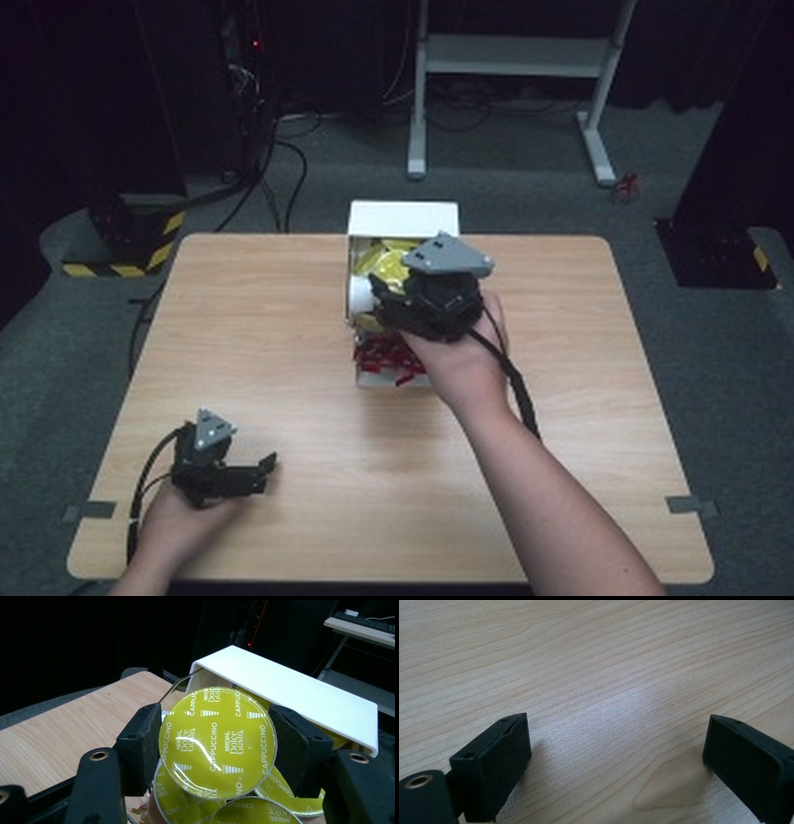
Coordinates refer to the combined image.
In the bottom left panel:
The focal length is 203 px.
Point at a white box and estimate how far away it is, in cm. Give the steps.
Location: (299, 696)
Opposite edges: (192, 663), (377, 726)
Span in the image = √((377 − 192)² + (726 − 663)²) = 195 px
Real span ≈ 13.8 cm
Depth = focal length × real span ÷ span in the image = 203 × 13.8 ÷ 195 = 14.4 cm
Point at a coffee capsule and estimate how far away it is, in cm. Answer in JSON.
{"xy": [216, 742], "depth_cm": 8.7}
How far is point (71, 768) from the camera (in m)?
0.345
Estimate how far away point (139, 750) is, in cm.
7.2
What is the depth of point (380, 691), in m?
1.460
